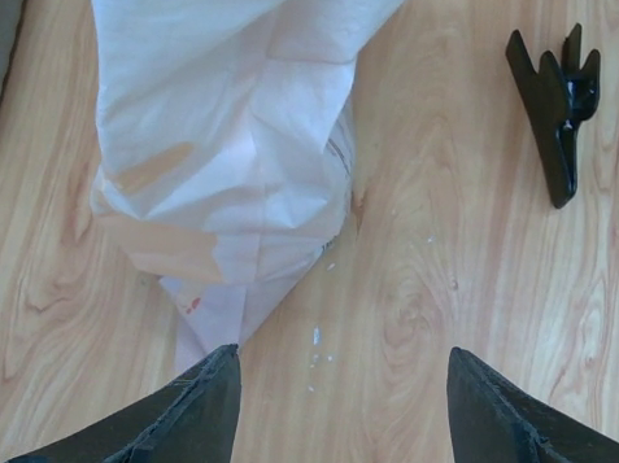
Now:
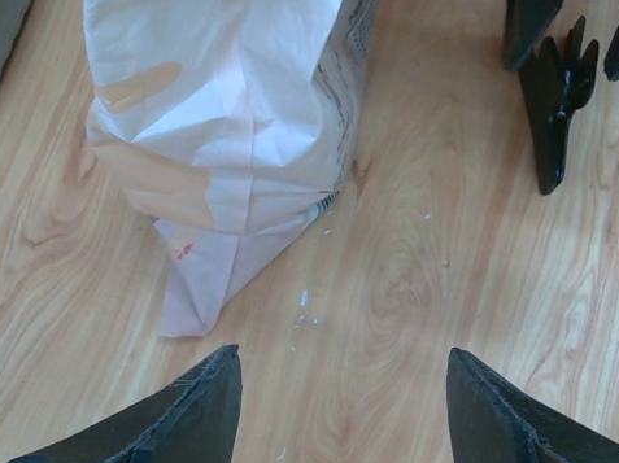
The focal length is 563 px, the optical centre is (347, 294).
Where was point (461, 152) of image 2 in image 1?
[456, 170]
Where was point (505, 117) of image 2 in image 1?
[496, 130]
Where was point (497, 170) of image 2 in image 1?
[495, 185]
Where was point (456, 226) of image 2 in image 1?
[460, 246]
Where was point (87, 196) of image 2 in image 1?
[87, 256]
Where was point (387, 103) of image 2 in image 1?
[376, 128]
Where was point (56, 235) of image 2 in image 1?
[60, 298]
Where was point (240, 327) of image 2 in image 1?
[255, 372]
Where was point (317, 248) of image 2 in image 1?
[323, 283]
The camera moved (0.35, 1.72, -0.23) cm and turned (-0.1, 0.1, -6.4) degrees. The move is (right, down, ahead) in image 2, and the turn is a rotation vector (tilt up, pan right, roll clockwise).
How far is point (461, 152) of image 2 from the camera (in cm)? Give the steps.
Match in image 1: (456, 170)
Lens distortion: small
Without the rotation = (456, 170) rotated by (0.1, -0.1, 6.4) degrees = (468, 182)
Shift in y = 182 - 152 = 30 px
Pixels from centre = 182 - 294 = -112 px
Depth = (focal length · move down - pixels from centre · move ahead) / shift = (563 · 1.72 - (-112) · (-0.23)) / 30 = (968.36 - 25.76) / 30 = 942.6 / 30 = 31.4 cm
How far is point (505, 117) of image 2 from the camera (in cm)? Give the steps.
Match in image 1: (496, 130)
Lens distortion: small
Without the rotation = (496, 130) rotated by (0.1, -0.1, 6.4) degrees = (512, 147)
Shift in y = 147 - 117 = 30 px
Pixels from centre = 147 - 294 = -147 px
Depth = (focal length · move down - pixels from centre · move ahead) / shift = (563 · 1.72 - (-147) · (-0.23)) / 30 = (968.36 - 33.81) / 30 = 934.55 / 30 = 31.2 cm
